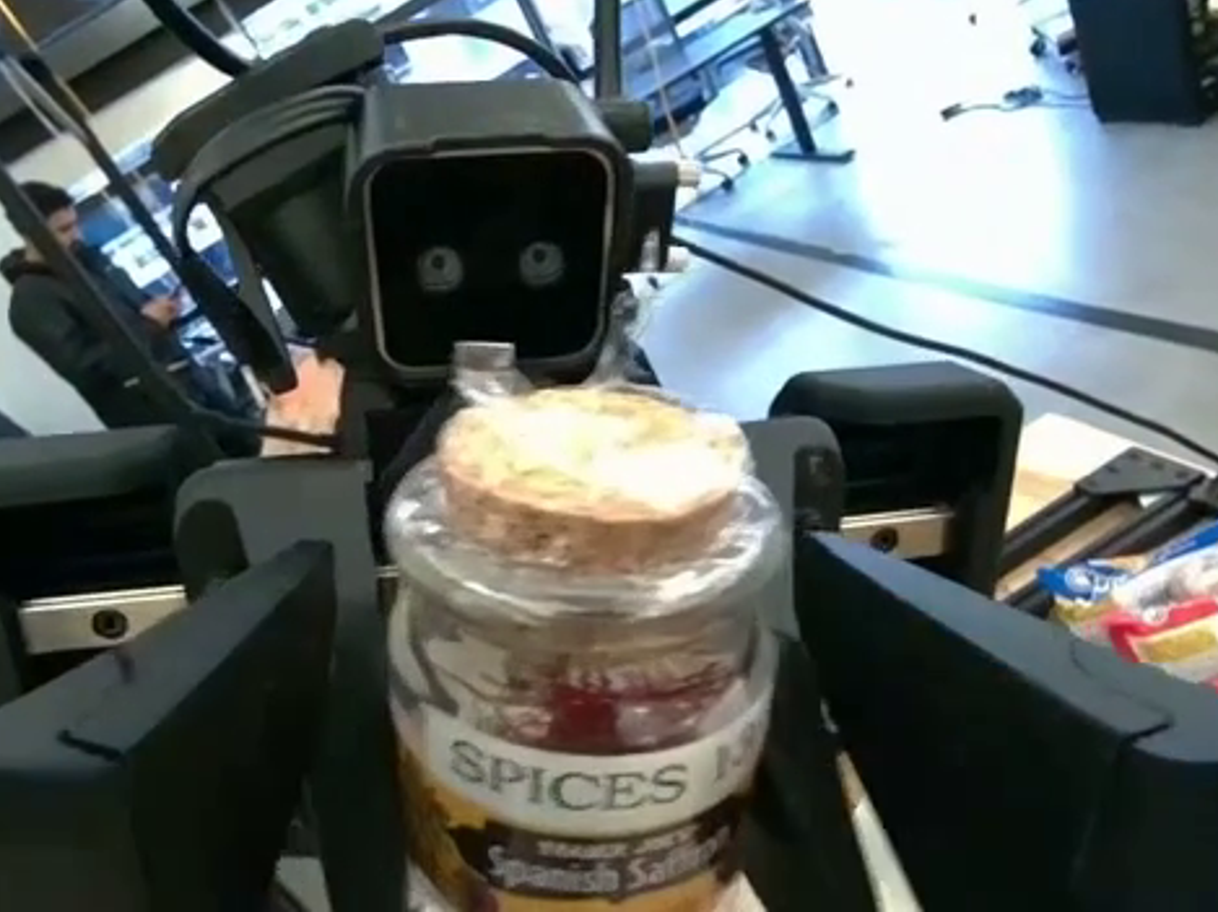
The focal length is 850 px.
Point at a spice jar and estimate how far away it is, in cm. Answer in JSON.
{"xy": [580, 526], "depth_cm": 7.0}
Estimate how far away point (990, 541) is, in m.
0.157
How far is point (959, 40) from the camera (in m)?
4.489
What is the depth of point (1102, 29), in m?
2.917
